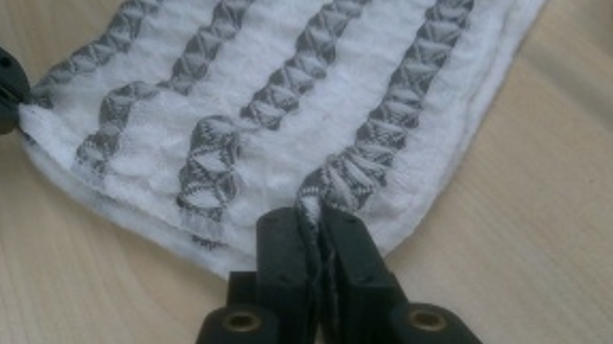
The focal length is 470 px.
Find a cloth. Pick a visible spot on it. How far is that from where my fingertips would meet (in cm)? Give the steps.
Where the fingertips would meet: at (298, 240), depth ≈ 11.2 cm
Cloth: at (283, 84), depth ≈ 15.4 cm
Ahead = object depth − fingertip depth = 15.4 − 11.2 = 4.2 cm
Right of the fingertips ≈ -0.2 cm
Down from the fingertips ≈ -4.9 cm
Distance = √(ahead² + right² + down²) = √(4.2² + (-0.2)² + (-4.9)²) = 6.5 cm
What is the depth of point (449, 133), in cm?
14.1
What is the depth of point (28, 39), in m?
0.186
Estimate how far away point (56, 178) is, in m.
0.138
